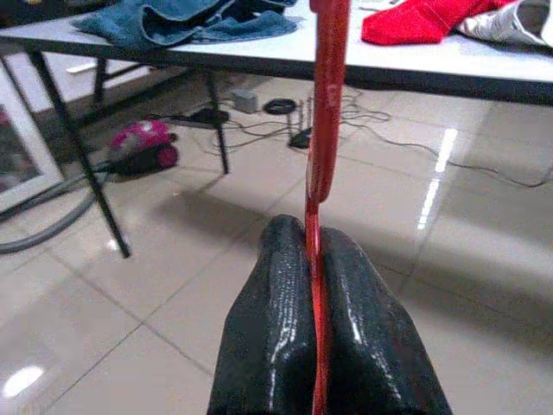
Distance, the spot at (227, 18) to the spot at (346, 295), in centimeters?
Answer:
Around 57.0 centimeters.
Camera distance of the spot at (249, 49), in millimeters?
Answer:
Somewhere near 476 millimeters.
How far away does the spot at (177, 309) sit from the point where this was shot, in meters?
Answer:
Estimated at 0.985 meters.
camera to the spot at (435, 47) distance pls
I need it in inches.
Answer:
16.9 inches or so.
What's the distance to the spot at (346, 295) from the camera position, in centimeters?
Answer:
Maybe 6.5 centimeters.
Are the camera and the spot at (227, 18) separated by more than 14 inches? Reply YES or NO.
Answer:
YES
